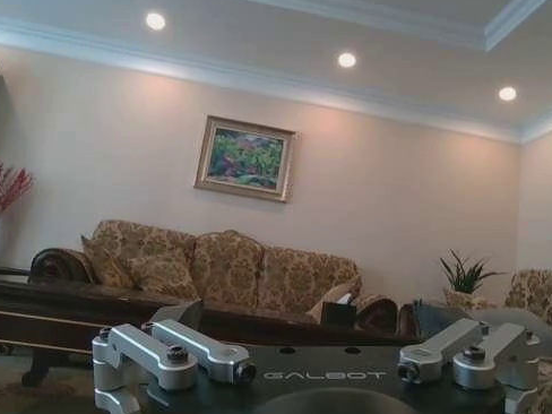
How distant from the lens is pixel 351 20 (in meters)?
2.922

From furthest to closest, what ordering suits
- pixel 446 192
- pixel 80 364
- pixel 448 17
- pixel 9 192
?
pixel 446 192 → pixel 9 192 → pixel 448 17 → pixel 80 364

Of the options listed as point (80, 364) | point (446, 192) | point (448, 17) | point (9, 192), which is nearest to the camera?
point (80, 364)

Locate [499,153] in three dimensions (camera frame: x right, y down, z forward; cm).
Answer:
(203.1, -48.8, 394.9)

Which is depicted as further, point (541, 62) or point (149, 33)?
point (149, 33)

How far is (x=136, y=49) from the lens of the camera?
3.700m

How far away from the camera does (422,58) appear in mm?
3226

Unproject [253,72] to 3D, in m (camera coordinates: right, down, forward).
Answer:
(-0.187, -1.144, 3.779)

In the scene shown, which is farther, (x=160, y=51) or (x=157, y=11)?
(x=160, y=51)

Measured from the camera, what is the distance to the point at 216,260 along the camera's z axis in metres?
3.214

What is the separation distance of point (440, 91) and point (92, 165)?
2.902 m

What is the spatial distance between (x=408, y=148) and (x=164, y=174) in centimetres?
209.3

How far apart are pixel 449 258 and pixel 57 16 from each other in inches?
146.06

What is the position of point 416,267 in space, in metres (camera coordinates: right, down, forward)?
(1.176, 0.507, 3.661)

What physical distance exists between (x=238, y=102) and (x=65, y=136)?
1.406 metres

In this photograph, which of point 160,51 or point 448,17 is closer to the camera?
point 448,17

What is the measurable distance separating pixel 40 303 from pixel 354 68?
2880 millimetres

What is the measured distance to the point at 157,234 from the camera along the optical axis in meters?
3.216

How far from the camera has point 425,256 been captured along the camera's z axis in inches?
145.19

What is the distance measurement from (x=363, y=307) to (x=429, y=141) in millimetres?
1911

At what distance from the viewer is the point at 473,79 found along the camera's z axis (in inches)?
133.90

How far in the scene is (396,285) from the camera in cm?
361.2

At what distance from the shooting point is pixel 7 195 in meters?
3.289
